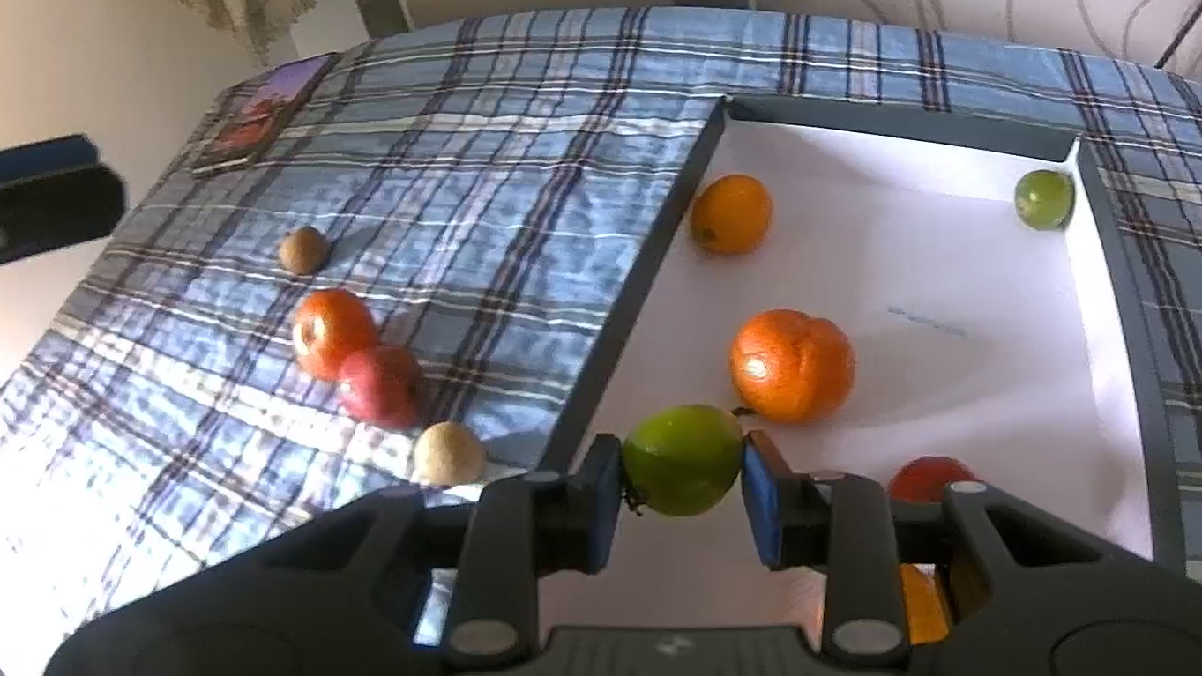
Approaching the large orange at (793, 367) to sweep it over to the orange-red fruit at (334, 331): come at it from the left or right, in camera terms?
right

Seen from the camera, does reaching the small green fruit at (1044, 199) from its left put the hand between the orange-red fruit at (334, 331) and the small green fruit at (1044, 199)?
yes

Should someone behind the camera, looking the same way, grab the phone with their right or left hand to avoid reaching across their body?
left

Counting sideways only, which of the small brown fruit at (303, 250) or the small green fruit at (1044, 199) sits farther from the left side of the frame?
the small green fruit

If only the left half of the picture were kept, would the phone be cropped out?
no

Scanning this photo from top to bottom, which of the phone or the small brown fruit at (303, 250) do you reach last?
the small brown fruit

